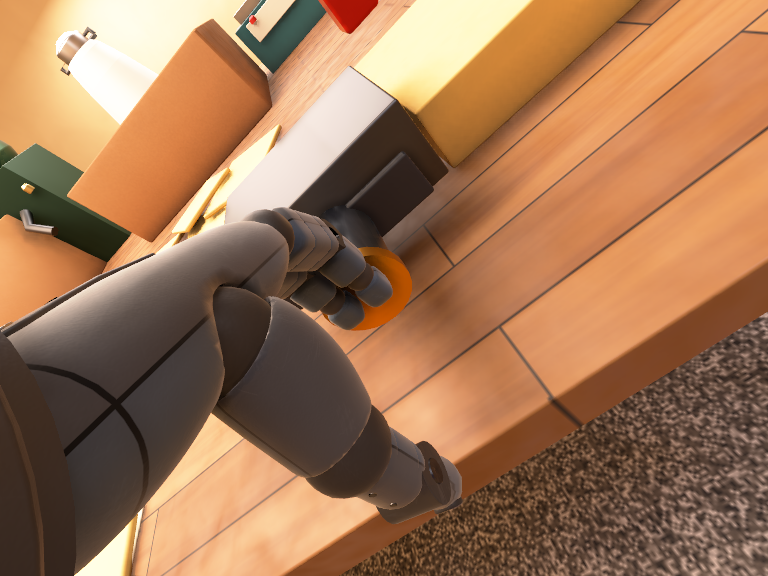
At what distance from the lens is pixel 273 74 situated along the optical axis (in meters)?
1.22

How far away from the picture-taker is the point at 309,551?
20.9cm

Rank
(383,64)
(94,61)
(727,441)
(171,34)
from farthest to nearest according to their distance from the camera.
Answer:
1. (171,34)
2. (94,61)
3. (727,441)
4. (383,64)

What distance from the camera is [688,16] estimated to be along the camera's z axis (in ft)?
0.75

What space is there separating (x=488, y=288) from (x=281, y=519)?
0.20 m

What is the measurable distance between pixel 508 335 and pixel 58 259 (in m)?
1.74

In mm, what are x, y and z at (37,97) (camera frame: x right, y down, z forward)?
(-1932, -1062, 2006)

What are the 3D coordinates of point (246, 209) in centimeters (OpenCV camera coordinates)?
(-10.5, -6.0, 27.5)

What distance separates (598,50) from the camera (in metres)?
0.27

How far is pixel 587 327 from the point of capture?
0.569 ft

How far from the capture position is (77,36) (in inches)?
48.85

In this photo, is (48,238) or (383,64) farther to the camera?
(48,238)

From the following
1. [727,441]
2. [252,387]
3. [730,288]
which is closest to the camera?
[252,387]

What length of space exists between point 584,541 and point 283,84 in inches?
51.08

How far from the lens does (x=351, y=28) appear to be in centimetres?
15.1

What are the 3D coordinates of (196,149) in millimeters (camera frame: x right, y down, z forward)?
(-497, -367, 954)

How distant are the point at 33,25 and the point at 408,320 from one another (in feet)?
9.05

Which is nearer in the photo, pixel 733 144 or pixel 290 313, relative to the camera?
pixel 290 313

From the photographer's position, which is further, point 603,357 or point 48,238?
point 48,238

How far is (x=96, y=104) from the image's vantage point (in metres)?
2.10

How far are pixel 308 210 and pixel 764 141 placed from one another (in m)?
0.23

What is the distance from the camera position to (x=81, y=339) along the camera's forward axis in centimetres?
4.8

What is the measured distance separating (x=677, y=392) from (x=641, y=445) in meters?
0.13
